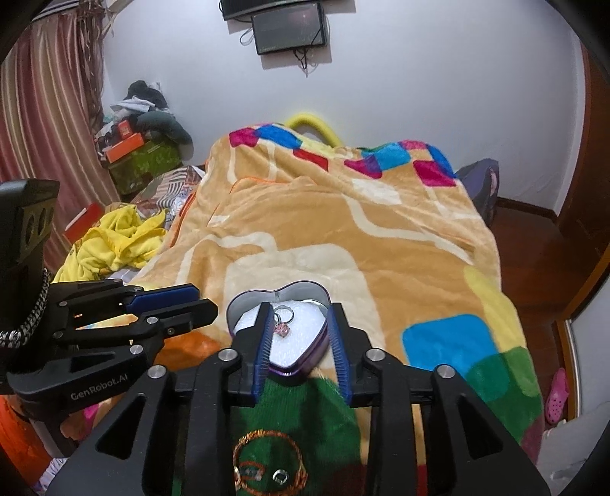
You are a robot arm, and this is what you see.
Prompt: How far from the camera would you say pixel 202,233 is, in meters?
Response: approx. 0.372 meters

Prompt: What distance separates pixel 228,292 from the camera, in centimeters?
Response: approx. 27.2 centimeters

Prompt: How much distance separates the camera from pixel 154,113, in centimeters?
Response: approx. 121.8 centimeters

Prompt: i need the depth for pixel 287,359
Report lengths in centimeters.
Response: approx. 17.2 centimeters

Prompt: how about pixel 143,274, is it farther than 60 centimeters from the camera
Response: no

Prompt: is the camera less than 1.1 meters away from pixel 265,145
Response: yes

